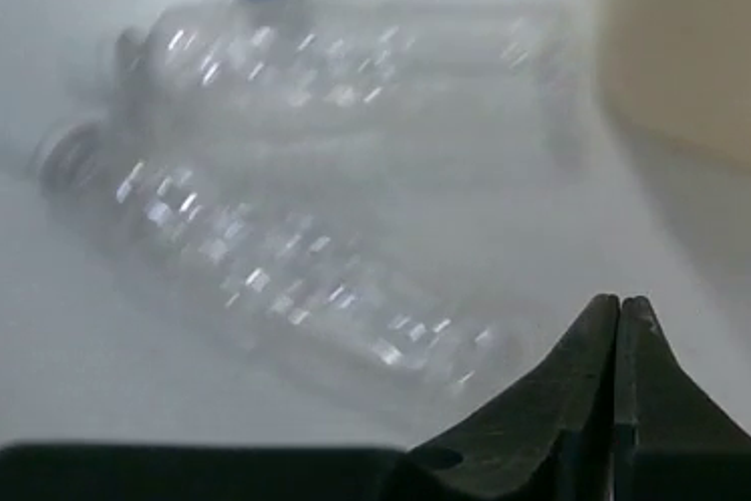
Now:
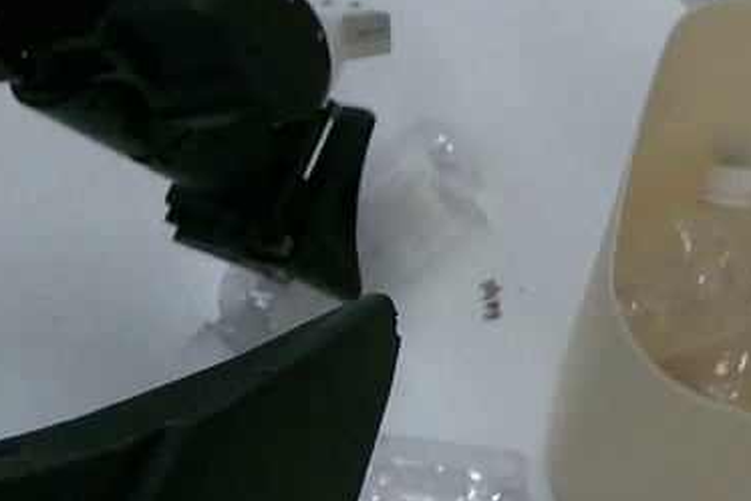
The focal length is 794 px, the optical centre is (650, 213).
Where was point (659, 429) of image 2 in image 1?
out of view
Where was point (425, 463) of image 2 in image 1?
[459, 57]
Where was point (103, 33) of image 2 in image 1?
moved
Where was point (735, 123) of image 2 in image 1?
out of view
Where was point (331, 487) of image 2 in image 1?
on the gripper
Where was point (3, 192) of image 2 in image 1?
out of view
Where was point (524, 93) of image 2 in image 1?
out of view
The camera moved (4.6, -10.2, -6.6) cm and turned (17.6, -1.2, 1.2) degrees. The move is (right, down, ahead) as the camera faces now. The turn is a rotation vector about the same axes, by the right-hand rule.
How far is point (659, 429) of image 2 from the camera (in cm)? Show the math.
Same point in image 1: out of view, so can't triangulate
Depth by eye ≈ 30.1 cm
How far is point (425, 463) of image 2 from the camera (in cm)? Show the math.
Same point in image 1: (459, 57)
Lens distortion: small
Without the rotation = (459, 57) rotated by (-17.6, 1.2, -1.2) degrees = (478, 307)
Disparity in y = 307 - 463 = -156 px
Pixels from centre = 307 - 213 = 94 px
Depth = (focal length × move down - pixels from centre × move ahead) / disparity = (794 × (-10.2) - 94 × (-6.6)) / (-156) = (-8098.8 - (-620.4)) / (-156) = -7478.4 / (-156) = 47.9 cm
